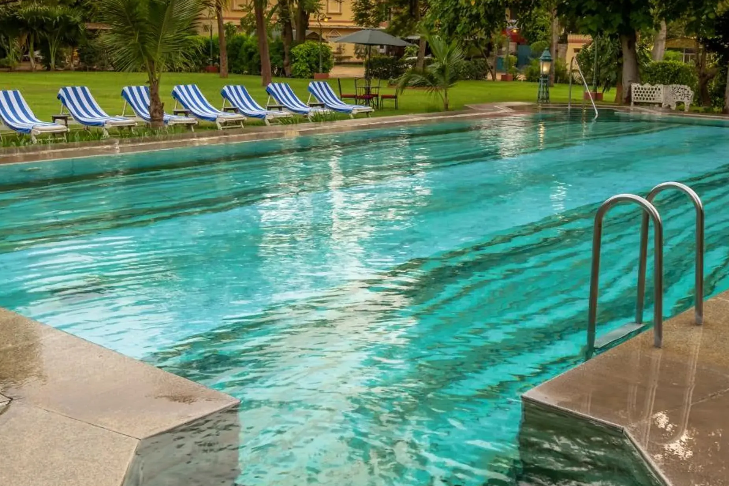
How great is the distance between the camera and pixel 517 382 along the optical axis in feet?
16.4

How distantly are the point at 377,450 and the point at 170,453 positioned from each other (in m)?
1.09

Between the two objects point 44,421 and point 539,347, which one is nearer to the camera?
point 44,421

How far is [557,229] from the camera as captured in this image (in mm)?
8724

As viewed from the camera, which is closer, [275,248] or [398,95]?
[275,248]

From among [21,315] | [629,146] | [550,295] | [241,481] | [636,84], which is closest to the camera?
[241,481]

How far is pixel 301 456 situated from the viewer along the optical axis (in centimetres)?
412

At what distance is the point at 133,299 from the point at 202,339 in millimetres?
952

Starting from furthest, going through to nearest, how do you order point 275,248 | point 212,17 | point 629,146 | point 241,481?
point 212,17
point 629,146
point 275,248
point 241,481

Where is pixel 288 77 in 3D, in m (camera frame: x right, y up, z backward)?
(-3.18, 6.91, -36.19)

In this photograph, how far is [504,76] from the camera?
42975 mm

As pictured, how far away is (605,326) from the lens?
19.6ft

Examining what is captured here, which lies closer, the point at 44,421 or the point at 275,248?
the point at 44,421

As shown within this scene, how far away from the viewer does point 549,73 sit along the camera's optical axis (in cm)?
2845

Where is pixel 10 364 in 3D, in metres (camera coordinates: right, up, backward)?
(-1.67, -0.57, -4.17)

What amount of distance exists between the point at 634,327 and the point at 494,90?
2719 centimetres

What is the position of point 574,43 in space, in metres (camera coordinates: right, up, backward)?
(13.89, 13.24, -57.33)

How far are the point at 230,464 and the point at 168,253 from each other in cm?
396

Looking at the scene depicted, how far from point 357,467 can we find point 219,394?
72 centimetres

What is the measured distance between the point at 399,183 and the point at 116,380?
7.42 metres

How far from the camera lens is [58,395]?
3814mm

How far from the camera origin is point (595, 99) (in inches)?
1054

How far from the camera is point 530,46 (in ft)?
163
